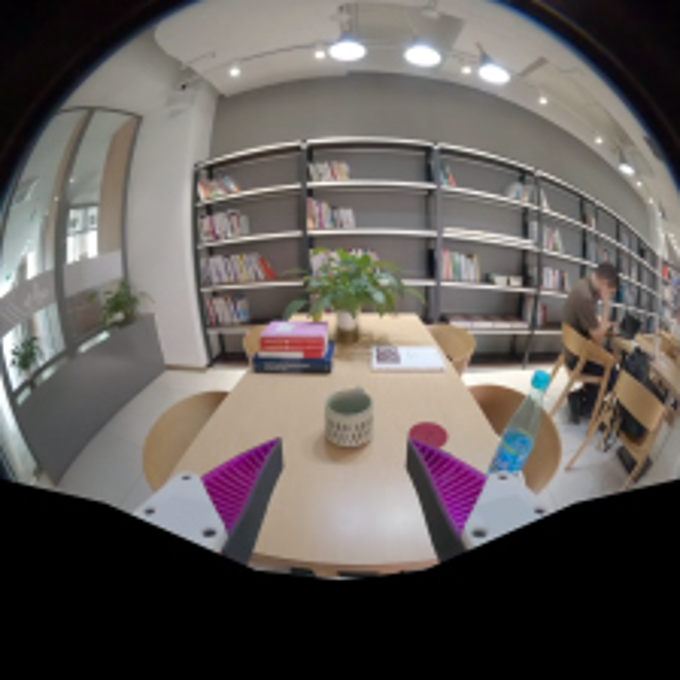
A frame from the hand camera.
Give the pixel coordinates of a patterned cup. Answer in JSON.
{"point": [350, 417]}
Could you work out the distance between the potted plant at <353, 286> and the surface at <332, 374>, in meters? Answer in JSON.
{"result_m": 0.299}
Check whether the distance from the camera to the blue cap exceeds 0.2 m. Answer in JSON.
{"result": true}
Where in the image do you see a light wooden table, and how far from the camera (in meters)? Answer in JSON.
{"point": [335, 502], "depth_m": 0.380}
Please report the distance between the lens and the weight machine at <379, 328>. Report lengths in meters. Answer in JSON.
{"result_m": null}
